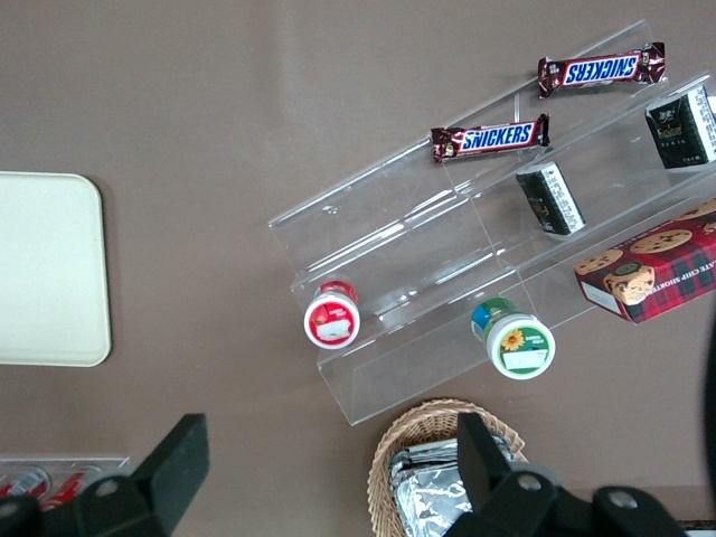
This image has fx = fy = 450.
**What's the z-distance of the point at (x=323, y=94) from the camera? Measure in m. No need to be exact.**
Approx. 0.55 m.

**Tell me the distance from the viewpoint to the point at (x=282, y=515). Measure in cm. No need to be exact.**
Approx. 64 cm.

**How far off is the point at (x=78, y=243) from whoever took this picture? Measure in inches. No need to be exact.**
Approx. 23 in.

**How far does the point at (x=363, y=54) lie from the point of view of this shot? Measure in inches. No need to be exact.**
Approx. 22 in.

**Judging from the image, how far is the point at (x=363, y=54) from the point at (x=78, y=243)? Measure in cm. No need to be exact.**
Approx. 44 cm.

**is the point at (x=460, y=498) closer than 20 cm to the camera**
No.

